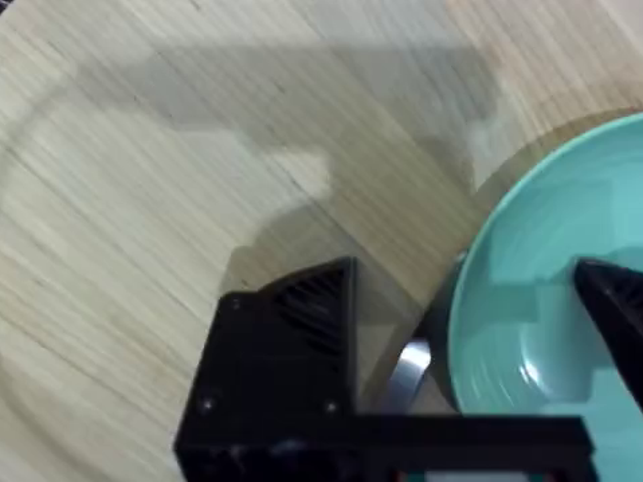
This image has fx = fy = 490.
Q1. What is the true 3D distance from the spot at x=171, y=246 to the spot at x=436, y=343?
(A) 82 millimetres
(B) 118 millimetres
A1. B

Q2. Give me the depth of the spot at x=171, y=246.
(A) 98 millimetres
(B) 141 millimetres
(C) 68 millimetres
(D) 203 millimetres
A2. D

Q3. what is distance between the spot at x=246, y=98 and the spot at x=304, y=152
(A) 31 millimetres
(B) 10 millimetres
(C) 18 millimetres
(D) 53 millimetres
A3. A

Q4. Please give distance of the spot at x=612, y=133 from the spot at x=242, y=269.
(A) 48 millimetres
(B) 157 millimetres
(C) 87 millimetres
(D) 283 millimetres
A4. B

Q5. Estimate depth: the spot at x=612, y=133.
(A) 270 millimetres
(B) 183 millimetres
(C) 125 millimetres
A5. B

